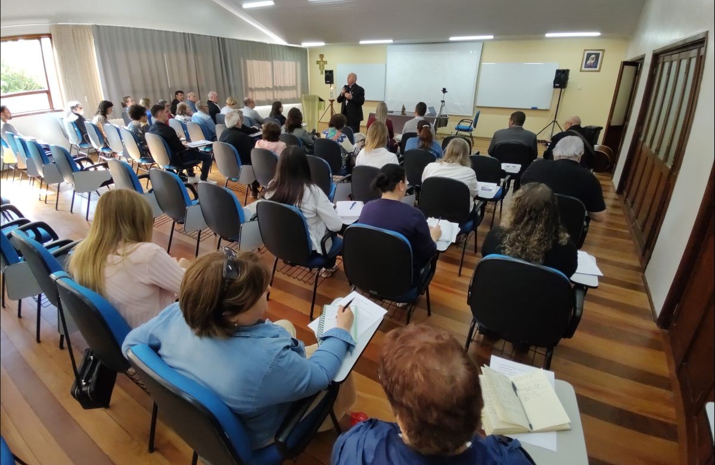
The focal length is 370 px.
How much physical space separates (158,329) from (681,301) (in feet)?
9.52

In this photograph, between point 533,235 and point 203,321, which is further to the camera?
point 533,235

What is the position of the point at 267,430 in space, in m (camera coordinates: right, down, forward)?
(-0.30, 0.65, 1.21)

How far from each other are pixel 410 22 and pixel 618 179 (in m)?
5.45

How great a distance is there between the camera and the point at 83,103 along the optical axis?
22.3 ft

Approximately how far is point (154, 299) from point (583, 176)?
299 centimetres

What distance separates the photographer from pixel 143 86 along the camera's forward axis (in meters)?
8.12

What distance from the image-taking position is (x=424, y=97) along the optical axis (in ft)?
33.7

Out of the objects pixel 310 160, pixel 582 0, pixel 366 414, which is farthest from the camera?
pixel 582 0

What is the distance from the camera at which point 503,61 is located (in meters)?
9.09

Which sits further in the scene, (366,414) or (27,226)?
(27,226)

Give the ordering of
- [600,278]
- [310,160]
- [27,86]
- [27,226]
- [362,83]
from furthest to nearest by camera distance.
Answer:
[362,83]
[310,160]
[600,278]
[27,226]
[27,86]

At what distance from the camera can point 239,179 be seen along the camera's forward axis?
4.24 metres

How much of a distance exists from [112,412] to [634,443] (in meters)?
2.59

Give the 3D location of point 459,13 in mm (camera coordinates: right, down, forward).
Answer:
(2031, -4377, 7375)

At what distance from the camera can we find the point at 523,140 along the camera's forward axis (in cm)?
464

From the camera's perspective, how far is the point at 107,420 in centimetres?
184

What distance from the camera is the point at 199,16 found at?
874 centimetres

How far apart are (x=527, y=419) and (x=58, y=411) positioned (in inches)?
86.2

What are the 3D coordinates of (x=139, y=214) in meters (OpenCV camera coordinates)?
(-0.96, -0.08, 1.62)

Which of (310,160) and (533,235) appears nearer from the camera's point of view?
(533,235)

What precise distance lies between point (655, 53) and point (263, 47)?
372 inches

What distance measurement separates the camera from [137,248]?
158 centimetres
